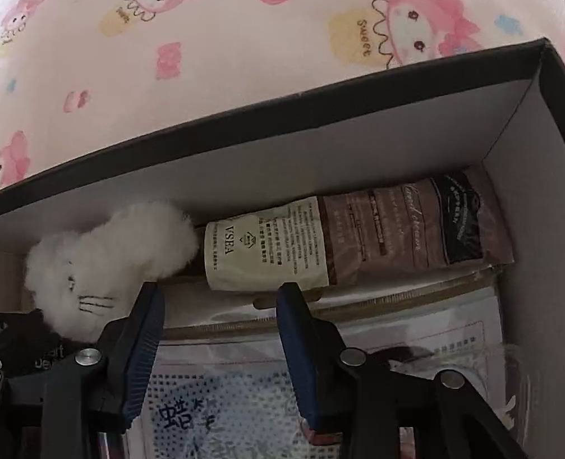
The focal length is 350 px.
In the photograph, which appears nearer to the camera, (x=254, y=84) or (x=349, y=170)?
(x=349, y=170)

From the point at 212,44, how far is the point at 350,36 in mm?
91

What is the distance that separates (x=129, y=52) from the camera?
0.702 feet

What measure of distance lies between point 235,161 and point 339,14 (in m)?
0.153

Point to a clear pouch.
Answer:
(240, 435)

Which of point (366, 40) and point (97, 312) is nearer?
point (97, 312)

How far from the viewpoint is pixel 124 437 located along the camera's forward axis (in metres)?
0.132

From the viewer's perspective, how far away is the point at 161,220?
4.99 inches

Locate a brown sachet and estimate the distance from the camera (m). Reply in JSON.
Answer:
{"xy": [365, 238], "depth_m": 0.130}

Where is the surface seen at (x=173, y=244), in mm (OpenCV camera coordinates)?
(-42, 6, 128)

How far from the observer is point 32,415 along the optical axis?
0.056 m

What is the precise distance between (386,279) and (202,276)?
0.079 m

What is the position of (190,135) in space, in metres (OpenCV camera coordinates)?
(-0.024, -0.025, 0.086)

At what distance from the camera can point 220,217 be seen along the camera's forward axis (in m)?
0.146

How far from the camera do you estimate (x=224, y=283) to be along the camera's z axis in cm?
13.7

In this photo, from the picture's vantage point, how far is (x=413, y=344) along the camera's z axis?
11.7 centimetres

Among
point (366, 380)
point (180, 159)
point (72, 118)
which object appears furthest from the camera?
point (72, 118)

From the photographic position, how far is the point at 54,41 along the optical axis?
9.23 inches

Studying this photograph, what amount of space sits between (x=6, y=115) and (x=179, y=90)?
0.621 feet
